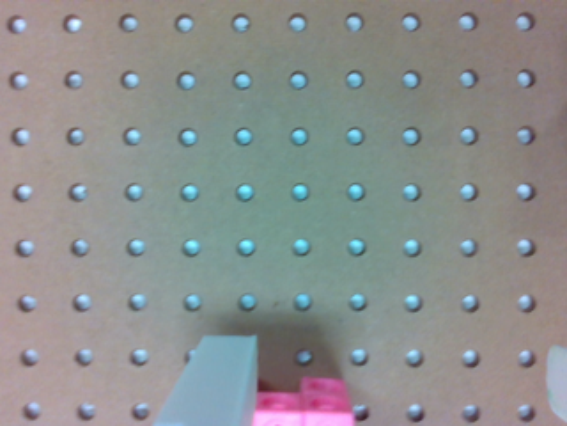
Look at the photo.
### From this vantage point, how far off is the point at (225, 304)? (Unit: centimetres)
18.9 cm

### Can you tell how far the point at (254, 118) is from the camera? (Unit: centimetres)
18.7 cm

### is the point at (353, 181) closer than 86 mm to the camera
no

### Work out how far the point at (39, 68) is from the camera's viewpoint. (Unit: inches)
7.4 in

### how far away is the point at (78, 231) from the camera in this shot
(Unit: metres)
0.189 m

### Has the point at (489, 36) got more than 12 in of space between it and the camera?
no

